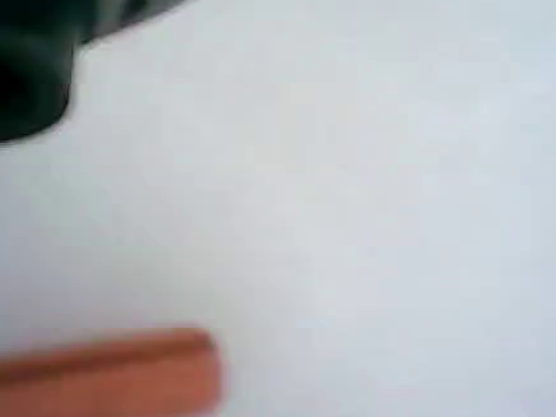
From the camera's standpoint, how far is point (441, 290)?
0.630 ft

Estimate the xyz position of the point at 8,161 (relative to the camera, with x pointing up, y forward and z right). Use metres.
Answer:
(0.014, 0.171, -0.082)

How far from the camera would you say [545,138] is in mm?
175

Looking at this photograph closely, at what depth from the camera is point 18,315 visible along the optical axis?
0.190 m

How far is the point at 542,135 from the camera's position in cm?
17.4

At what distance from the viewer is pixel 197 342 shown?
19.1 centimetres

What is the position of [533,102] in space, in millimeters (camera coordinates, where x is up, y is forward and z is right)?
(30, 170, 72)

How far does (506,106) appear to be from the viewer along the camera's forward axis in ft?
0.560

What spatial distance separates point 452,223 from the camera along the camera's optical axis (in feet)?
0.602

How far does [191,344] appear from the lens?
0.192 meters
